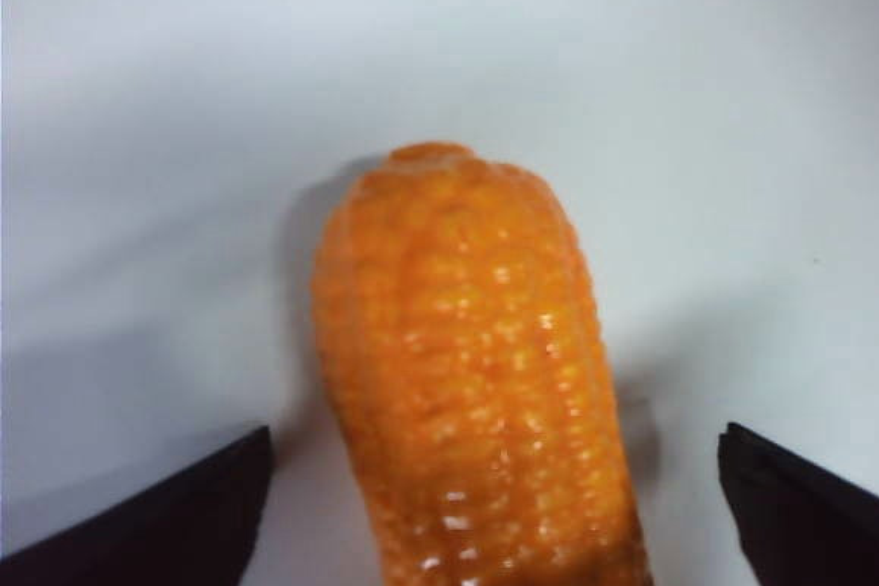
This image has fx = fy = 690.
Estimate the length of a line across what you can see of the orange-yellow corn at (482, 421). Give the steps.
Actual size ≈ 4.6 cm
Endpoints: (348, 451), (613, 393)
Size in pixels = √((613 - 348)² + (451 - 393)²) = 271 px
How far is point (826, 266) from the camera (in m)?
0.18
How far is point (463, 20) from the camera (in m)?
0.17
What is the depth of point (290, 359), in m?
0.15
